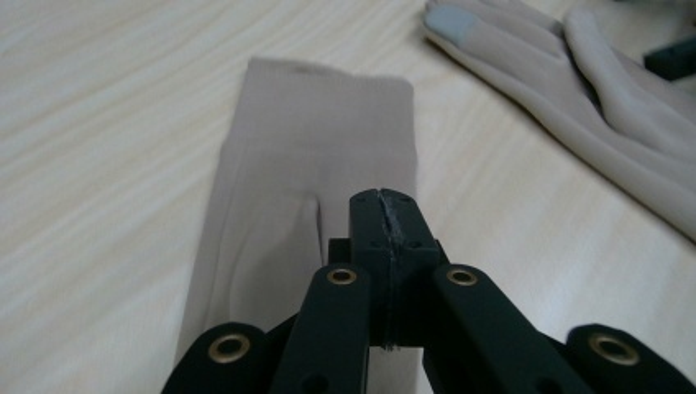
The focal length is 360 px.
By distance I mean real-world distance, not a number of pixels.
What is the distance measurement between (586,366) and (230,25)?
22.7cm

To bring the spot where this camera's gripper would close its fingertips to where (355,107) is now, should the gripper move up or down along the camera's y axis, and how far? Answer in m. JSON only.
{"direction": "up", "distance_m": 0.055}

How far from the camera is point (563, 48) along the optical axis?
20.7cm

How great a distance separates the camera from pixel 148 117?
0.573ft

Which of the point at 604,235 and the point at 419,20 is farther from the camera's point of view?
the point at 419,20

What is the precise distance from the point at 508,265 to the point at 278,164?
0.11 meters

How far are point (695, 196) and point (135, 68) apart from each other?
0.29 metres

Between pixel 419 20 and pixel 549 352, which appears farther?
pixel 419 20

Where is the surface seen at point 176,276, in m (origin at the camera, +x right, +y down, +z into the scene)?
(-0.069, 0.032, 0.142)

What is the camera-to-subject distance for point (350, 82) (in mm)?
196

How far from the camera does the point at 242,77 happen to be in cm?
19.1

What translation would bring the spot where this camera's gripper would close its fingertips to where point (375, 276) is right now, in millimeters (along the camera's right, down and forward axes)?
(-4, 10, -34)

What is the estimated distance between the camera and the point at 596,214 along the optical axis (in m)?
0.17

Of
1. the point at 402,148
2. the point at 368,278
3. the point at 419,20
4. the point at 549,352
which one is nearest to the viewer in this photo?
the point at 549,352

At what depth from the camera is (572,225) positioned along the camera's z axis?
0.554 ft

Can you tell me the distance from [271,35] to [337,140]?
8.3cm

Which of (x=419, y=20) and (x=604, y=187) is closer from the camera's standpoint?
(x=604, y=187)

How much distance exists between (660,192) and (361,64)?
16.7 centimetres

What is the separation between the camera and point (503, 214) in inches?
6.62

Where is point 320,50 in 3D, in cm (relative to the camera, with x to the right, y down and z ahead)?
(-1.6, -8.5, 20.6)

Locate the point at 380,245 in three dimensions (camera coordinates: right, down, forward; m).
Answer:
(0.007, 0.011, 0.081)

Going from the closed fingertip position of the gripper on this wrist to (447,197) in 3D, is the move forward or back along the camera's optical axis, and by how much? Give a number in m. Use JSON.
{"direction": "forward", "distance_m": 0.056}

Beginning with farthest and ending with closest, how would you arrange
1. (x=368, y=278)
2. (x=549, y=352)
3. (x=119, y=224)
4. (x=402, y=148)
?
(x=402, y=148)
(x=119, y=224)
(x=368, y=278)
(x=549, y=352)

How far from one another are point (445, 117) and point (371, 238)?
5.14 inches

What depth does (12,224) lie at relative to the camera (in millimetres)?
146

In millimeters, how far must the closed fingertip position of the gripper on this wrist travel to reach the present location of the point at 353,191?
55

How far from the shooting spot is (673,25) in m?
0.25
